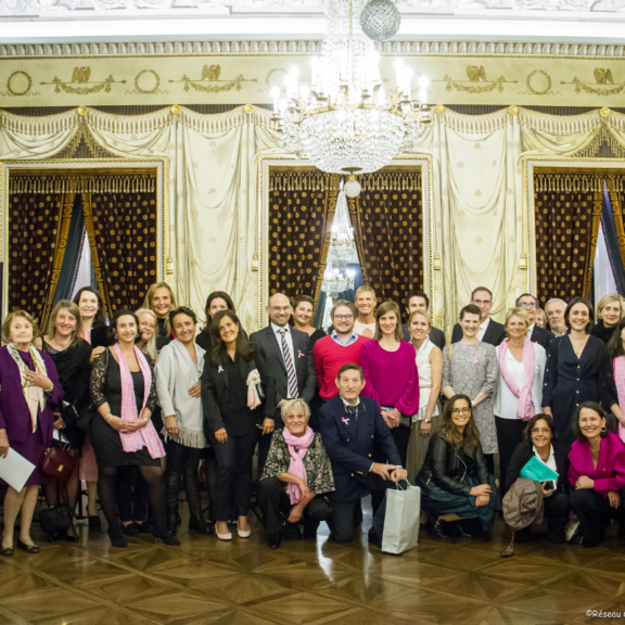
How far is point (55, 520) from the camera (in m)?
4.156
